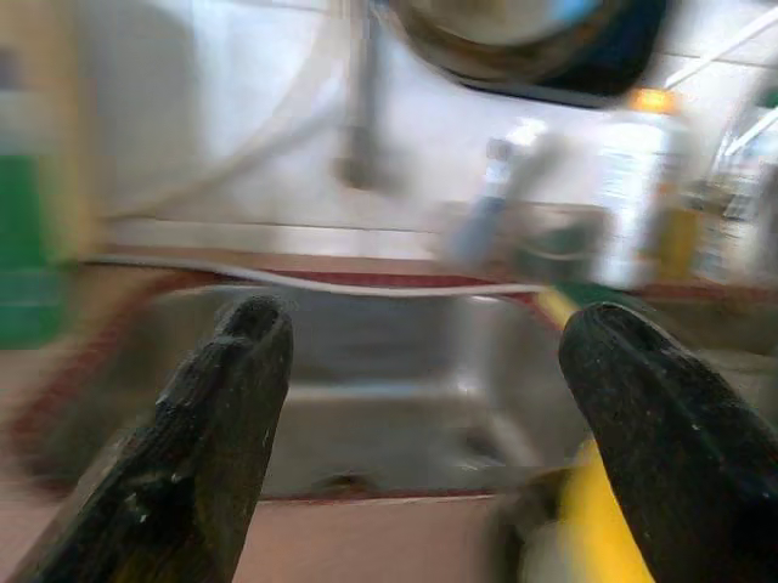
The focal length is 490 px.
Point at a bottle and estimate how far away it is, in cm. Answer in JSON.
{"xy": [644, 152], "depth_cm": 54.6}
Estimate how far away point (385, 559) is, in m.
0.216
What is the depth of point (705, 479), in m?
0.062
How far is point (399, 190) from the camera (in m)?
0.610
